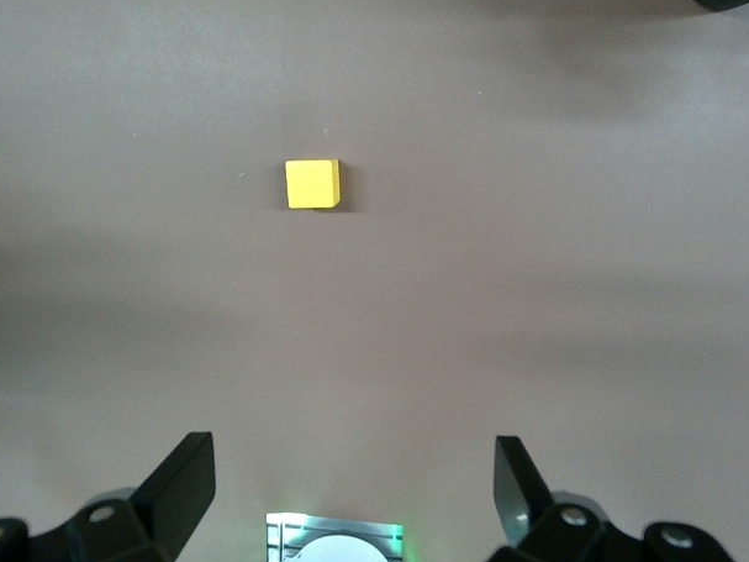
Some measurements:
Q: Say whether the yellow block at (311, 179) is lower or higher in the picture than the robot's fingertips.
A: higher
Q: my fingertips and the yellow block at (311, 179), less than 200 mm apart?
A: nope
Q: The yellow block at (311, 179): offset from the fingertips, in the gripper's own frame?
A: left by 70 mm, up by 119 mm, forward by 359 mm
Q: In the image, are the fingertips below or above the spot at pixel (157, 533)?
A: above
